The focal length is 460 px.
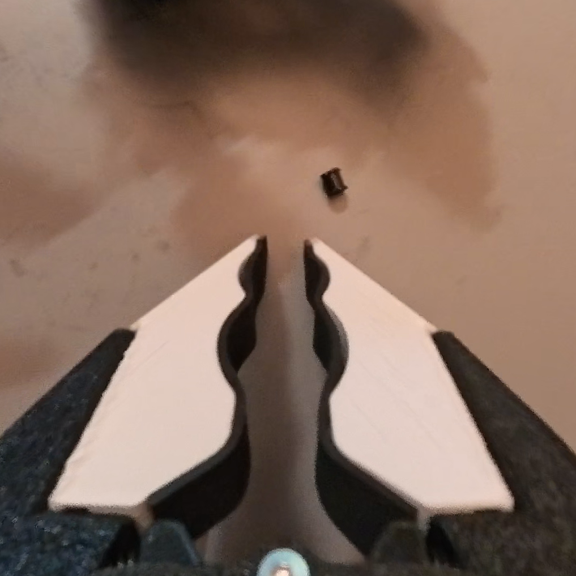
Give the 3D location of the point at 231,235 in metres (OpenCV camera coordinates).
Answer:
(-0.020, -0.018, 0.161)

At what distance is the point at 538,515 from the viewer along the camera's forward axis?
0.062 m

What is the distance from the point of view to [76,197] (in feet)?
0.518

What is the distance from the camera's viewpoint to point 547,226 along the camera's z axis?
16.7 cm

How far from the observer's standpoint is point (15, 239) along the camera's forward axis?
0.157 meters

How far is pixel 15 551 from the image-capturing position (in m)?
0.058

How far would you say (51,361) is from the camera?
15.8cm

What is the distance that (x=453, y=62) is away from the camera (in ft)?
0.540

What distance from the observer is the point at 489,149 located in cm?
16.6

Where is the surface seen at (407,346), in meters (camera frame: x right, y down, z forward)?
(0.024, 0.012, 0.091)

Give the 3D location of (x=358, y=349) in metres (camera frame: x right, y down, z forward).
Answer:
(0.014, 0.012, 0.091)

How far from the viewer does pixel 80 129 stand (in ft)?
0.518
